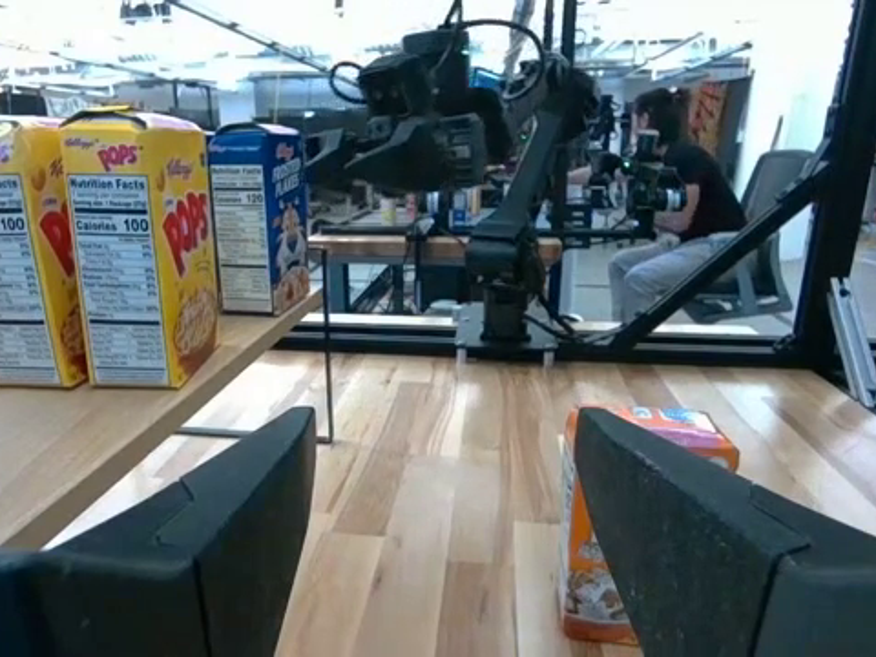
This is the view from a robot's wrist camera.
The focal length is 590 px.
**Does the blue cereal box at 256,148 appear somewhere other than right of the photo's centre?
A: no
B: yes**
B

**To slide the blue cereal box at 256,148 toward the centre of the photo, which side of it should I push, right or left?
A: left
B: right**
A

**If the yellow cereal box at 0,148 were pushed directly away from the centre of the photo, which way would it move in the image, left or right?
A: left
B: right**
A

